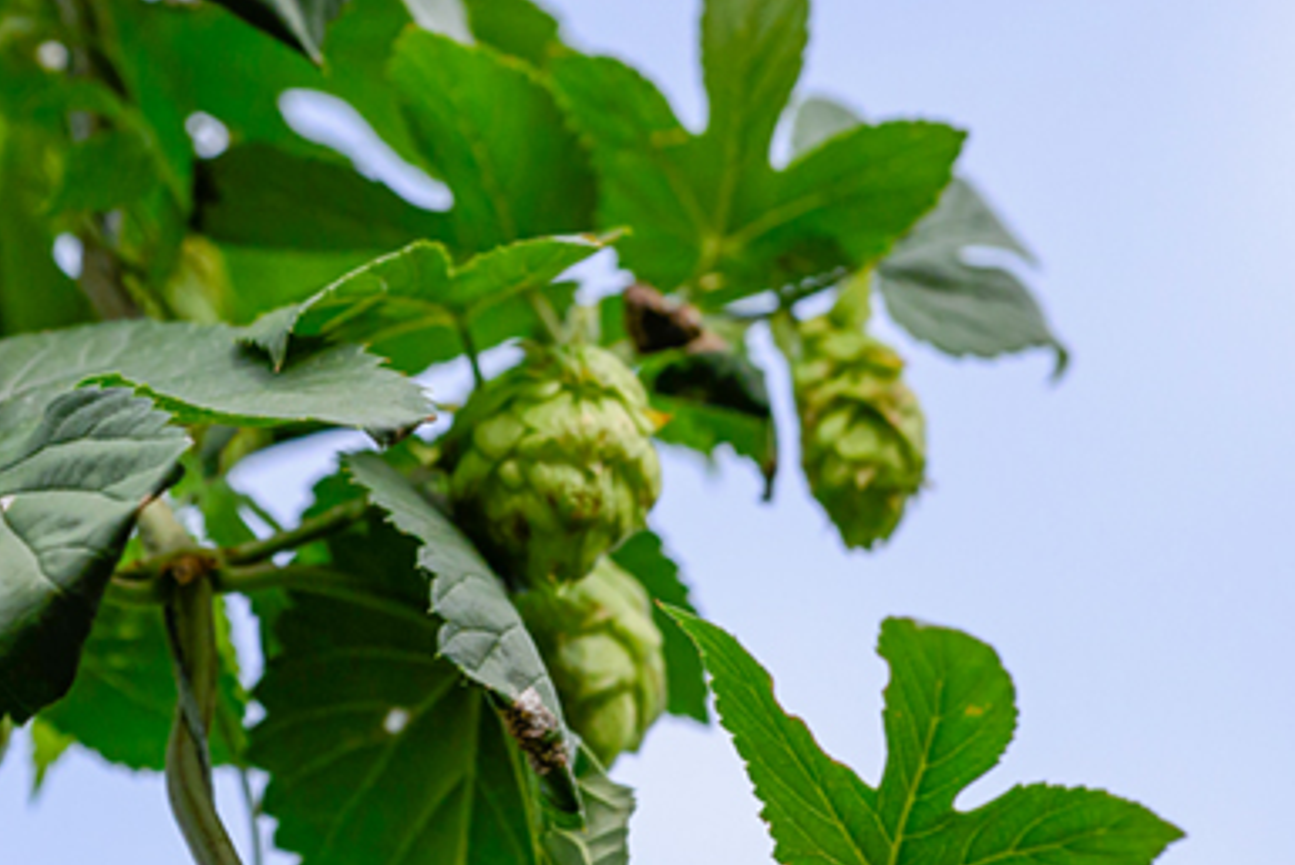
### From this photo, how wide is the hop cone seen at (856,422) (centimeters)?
1.8 cm

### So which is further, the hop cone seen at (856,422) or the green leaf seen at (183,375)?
the hop cone

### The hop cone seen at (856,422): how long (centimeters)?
3.7 cm

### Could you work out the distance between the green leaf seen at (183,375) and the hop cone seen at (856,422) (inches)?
5.0 in

